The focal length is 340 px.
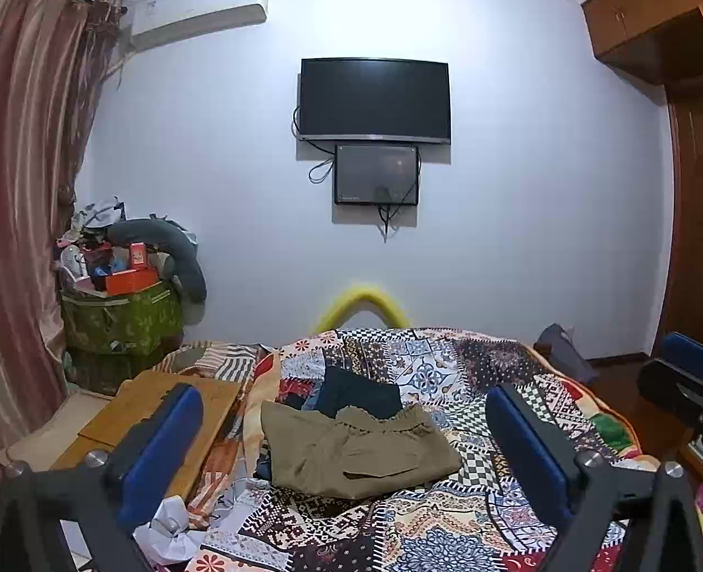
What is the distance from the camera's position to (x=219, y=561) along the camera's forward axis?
0.332 meters

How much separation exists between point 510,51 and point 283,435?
209.7cm

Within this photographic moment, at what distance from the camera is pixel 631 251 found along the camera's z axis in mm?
1700

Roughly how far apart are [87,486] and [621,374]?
265.3 centimetres

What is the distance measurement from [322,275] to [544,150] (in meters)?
1.431

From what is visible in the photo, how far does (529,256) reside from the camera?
1.721 meters

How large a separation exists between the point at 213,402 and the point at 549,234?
1.831 m

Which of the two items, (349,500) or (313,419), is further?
(313,419)

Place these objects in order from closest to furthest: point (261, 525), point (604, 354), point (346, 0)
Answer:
point (261, 525), point (346, 0), point (604, 354)

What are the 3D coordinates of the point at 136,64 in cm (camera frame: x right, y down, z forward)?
(-132.1, -138.1, 145.4)

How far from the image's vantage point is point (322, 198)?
166.2cm

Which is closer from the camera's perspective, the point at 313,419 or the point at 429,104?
the point at 313,419

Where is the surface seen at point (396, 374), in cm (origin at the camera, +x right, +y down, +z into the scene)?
(12.1, 23.9, 89.4)

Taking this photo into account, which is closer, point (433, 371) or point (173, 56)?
point (433, 371)

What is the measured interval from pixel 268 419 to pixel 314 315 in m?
1.239

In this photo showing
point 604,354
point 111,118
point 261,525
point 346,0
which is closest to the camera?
point 261,525

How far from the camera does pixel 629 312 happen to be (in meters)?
1.804

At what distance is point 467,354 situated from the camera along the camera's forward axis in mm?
930

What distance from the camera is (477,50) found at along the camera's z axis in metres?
1.449

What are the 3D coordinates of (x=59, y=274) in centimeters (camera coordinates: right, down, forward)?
(-153.5, -6.6, 129.9)

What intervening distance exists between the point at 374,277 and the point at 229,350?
2.824ft

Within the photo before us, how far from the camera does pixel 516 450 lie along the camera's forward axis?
0.288 ft

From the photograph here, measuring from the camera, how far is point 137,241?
145.8 cm
